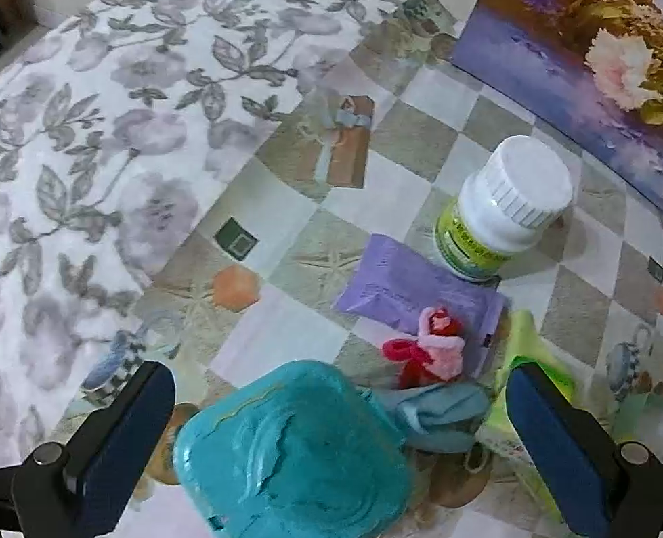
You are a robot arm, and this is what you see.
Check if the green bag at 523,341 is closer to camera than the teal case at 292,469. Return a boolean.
false
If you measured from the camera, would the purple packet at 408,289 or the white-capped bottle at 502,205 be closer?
The white-capped bottle.
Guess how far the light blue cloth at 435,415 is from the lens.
About 18.9 cm.
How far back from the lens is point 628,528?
Maybe 4.7 cm.
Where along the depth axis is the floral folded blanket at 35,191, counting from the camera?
It's 26.4 cm away.
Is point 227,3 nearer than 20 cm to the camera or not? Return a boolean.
false
